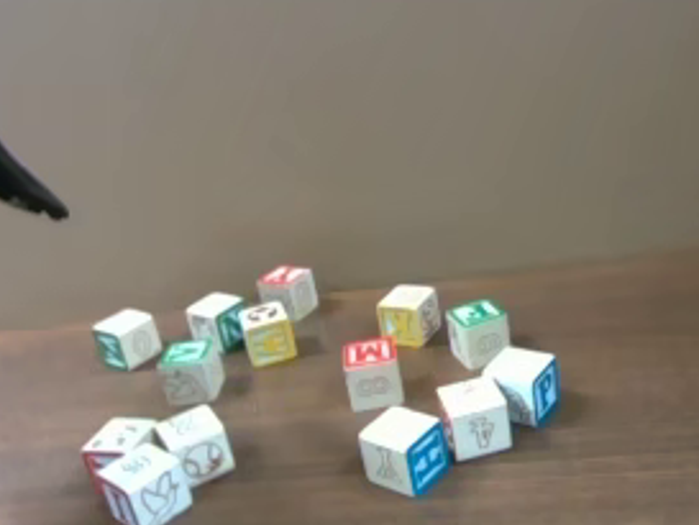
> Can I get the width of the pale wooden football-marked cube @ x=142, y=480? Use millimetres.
I'd estimate 40 millimetres.
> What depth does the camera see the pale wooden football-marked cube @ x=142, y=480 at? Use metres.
Depth: 0.40 metres.
